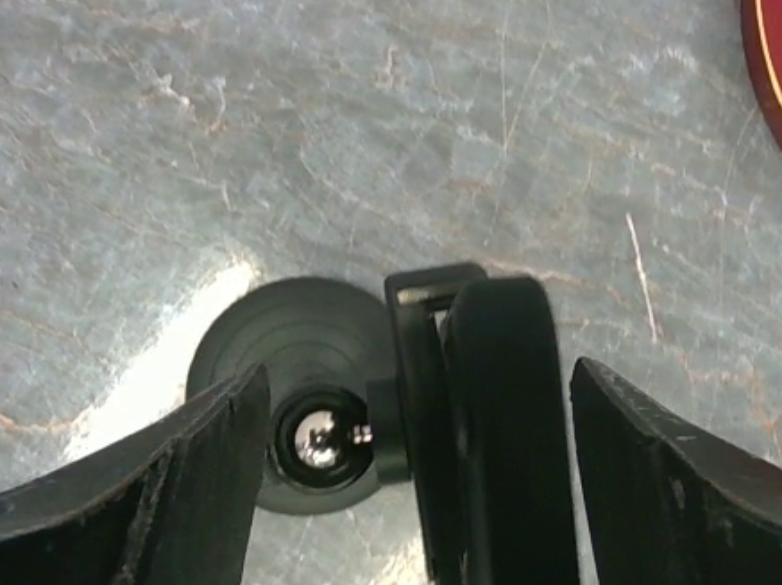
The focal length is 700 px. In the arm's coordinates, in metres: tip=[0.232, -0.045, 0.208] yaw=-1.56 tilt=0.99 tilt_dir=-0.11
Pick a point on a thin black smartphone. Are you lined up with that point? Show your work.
Thin black smartphone: pixel (510, 471)
Spot straight below the gripper: (419, 381)
Error right in the image ~ 0.005 m
Error up in the image ~ -0.012 m
Image right, in the arm's axes = (cos(yaw), sin(yaw)) = (cos(-1.56), sin(-1.56)) = (0.011, -1.000)
Image up, in the arm's axes = (-sin(yaw), cos(yaw)) = (1.000, 0.011)
Move = error right * image right + error up * image up = 0.005 * (0.011, -1.000) + (-0.012) * (1.000, 0.011) = (-0.012, -0.005) m
New position = tip + move = (0.232, -0.045) + (-0.012, -0.005) = (0.220, -0.050) m
Distance to move = sqrt((-0.012)**2 + (-0.005)**2) = 0.013 m
Lined up (within 0.02 m)? 0.013 < 0.02, so yes
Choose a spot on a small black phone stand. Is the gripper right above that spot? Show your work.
Small black phone stand: pixel (260, 342)
Spot straight below the gripper: (419, 381)
Error right in the image ~ -0.044 m
Error up in the image ~ 0.013 m
Image right, in the arm's axes = (cos(yaw), sin(yaw)) = (cos(-1.56), sin(-1.56)) = (0.011, -1.000)
Image up, in the arm's axes = (-sin(yaw), cos(yaw)) = (1.000, 0.011)
Move = error right * image right + error up * image up = -0.044 * (0.011, -1.000) + 0.013 * (1.000, 0.011) = (0.013, 0.044) m
New position = tip + move = (0.232, -0.045) + (0.013, 0.044) = (0.245, -0.001) m
Distance to move = sqrt(0.013**2 + 0.044**2) = 0.046 m
Lined up (within 0.02 m)? 0.046 >= 0.02, so no
